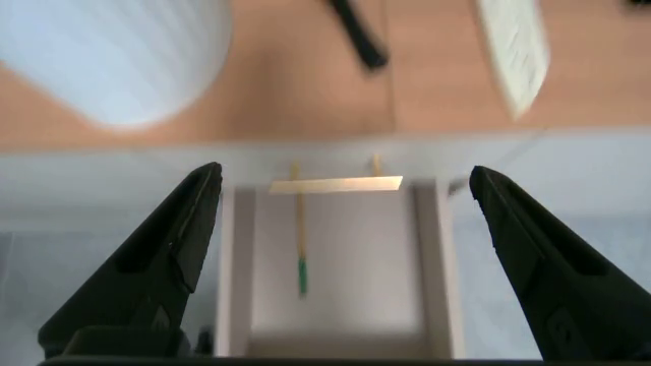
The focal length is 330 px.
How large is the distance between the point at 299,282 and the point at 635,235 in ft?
3.317

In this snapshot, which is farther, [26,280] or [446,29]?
[26,280]

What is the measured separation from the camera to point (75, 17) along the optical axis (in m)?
0.167

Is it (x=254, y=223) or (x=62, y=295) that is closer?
(x=254, y=223)

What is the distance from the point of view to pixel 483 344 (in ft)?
3.028

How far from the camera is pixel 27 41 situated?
17.4 centimetres

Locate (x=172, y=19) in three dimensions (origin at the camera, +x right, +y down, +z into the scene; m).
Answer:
(-0.090, -0.097, 0.202)

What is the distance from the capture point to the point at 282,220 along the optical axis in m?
0.661

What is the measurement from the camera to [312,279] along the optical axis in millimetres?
637

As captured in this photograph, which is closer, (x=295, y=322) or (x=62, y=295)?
(x=295, y=322)

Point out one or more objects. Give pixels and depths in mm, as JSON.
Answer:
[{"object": "wooden chopstick", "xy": [301, 244], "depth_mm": 649}, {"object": "holder", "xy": [121, 51], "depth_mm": 196}, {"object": "open drawer", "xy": [336, 295], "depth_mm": 630}]

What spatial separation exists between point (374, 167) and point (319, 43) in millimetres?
169

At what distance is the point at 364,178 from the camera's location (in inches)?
15.26

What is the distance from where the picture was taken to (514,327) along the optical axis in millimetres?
929

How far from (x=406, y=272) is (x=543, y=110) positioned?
429 mm

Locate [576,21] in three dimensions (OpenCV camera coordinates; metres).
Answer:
(0.230, -0.143, 0.298)

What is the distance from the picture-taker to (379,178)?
392 mm

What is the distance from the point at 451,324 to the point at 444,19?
1.357 feet
